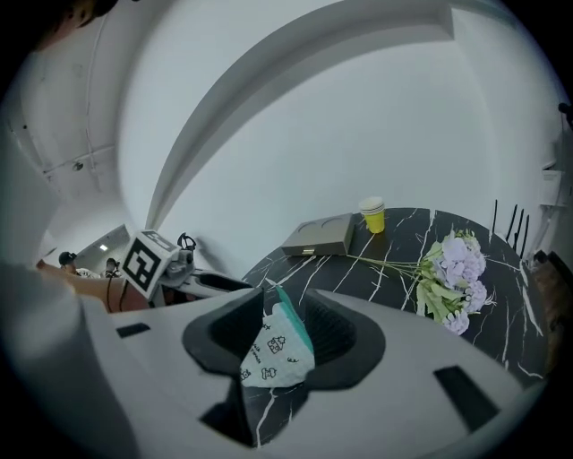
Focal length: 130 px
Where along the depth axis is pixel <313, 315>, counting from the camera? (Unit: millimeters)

Approx. 93 millimeters

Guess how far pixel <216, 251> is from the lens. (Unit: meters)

Approx. 1.179 meters

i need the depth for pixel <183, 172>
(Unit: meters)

Approx. 0.861 meters

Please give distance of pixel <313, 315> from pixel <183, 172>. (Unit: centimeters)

Approx. 120.9 centimeters

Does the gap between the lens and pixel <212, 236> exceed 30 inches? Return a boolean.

True

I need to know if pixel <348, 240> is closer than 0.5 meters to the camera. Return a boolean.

True

